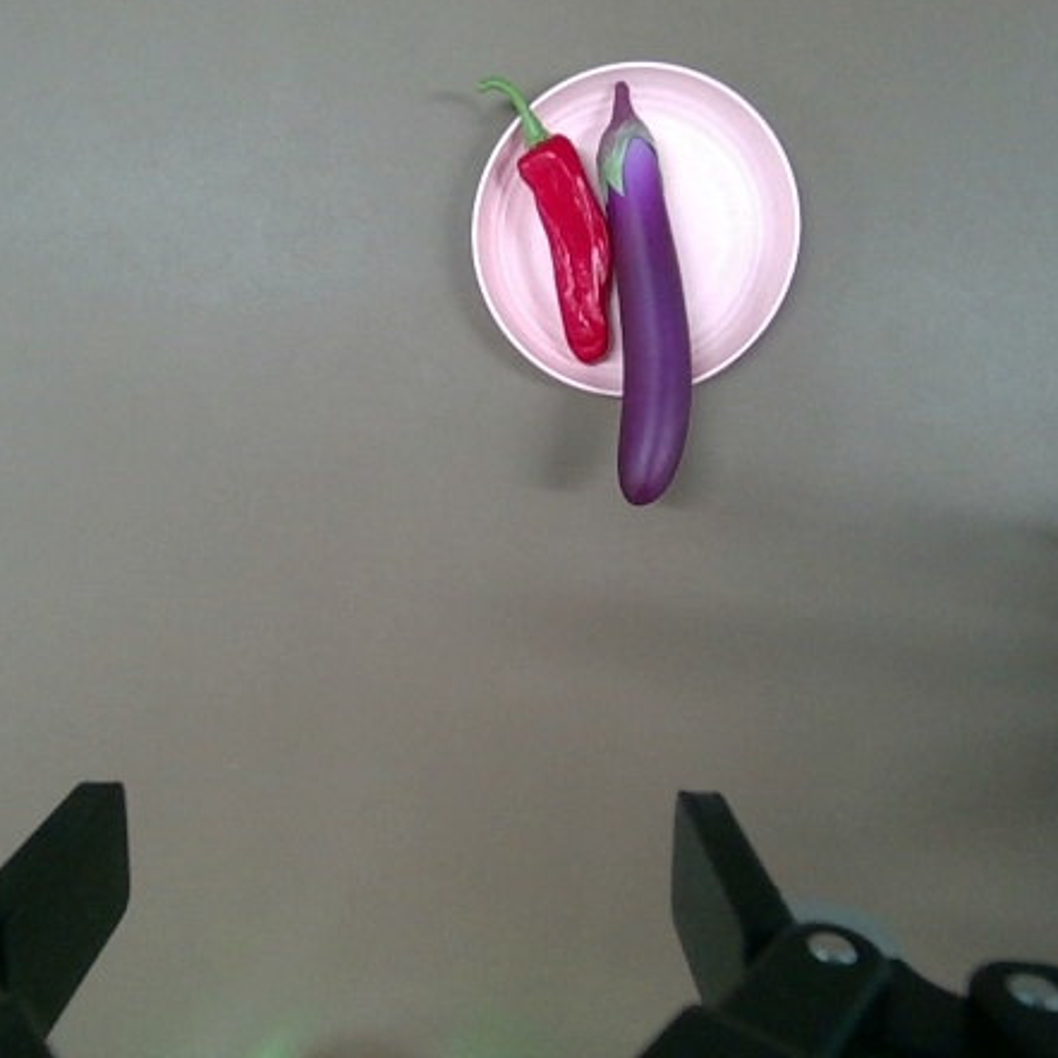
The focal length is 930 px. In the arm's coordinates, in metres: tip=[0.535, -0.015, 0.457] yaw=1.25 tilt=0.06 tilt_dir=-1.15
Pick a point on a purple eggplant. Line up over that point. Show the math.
Purple eggplant: pixel (652, 302)
Spot straight below the gripper: (475, 499)
Error right in the picture: about 0.106 m
Error up in the picture: about 0.123 m
Picture right, in the arm's axes = (cos(yaw), sin(yaw)) = (cos(1.25), sin(1.25)) = (0.315, 0.949)
Picture up, in the arm's axes = (-sin(yaw), cos(yaw)) = (-0.949, 0.315)
Move = error right * picture right + error up * picture up = 0.106 * (0.315, 0.949) + 0.123 * (-0.949, 0.315) = (-0.083, 0.139) m
Target = tip + move = (0.535, -0.015) + (-0.083, 0.139) = (0.452, 0.124) m
Length of the move = sqrt((-0.083)^2 + 0.139^2) = 0.162 m
Lined up to begin with (within 0.02 m)? 0.162 >= 0.02, so no
